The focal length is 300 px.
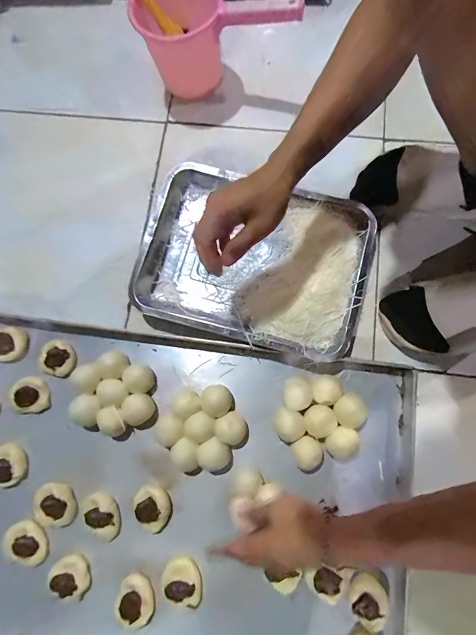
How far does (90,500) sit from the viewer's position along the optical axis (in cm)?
46.5

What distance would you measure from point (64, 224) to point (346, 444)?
0.742 metres

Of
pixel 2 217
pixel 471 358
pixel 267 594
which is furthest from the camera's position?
pixel 2 217

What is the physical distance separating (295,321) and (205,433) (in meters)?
0.207

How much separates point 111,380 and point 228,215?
1.031ft

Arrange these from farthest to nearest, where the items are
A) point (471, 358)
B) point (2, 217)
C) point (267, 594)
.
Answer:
1. point (2, 217)
2. point (267, 594)
3. point (471, 358)

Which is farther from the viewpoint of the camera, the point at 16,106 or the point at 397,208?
the point at 16,106

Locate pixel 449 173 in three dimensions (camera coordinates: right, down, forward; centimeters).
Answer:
(31.4, -21.3, 42.2)

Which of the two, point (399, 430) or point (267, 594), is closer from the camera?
point (399, 430)

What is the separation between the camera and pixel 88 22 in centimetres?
62.5

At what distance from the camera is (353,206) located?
1.512 ft

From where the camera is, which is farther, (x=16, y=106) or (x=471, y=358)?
(x=16, y=106)

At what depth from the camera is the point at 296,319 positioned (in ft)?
1.452

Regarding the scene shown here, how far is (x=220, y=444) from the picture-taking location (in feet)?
1.472

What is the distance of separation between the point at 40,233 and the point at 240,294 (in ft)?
1.726

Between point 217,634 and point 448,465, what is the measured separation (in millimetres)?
434

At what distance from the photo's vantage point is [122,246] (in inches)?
32.76

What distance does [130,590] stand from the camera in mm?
443

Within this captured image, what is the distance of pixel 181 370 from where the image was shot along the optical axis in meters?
0.486

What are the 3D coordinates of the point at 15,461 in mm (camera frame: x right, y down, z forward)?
(-321, 207, 475)

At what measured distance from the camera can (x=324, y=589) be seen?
1.360 ft

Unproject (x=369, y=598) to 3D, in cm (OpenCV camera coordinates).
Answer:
(17.7, 37.3, 41.0)

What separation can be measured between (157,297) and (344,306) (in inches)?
11.51
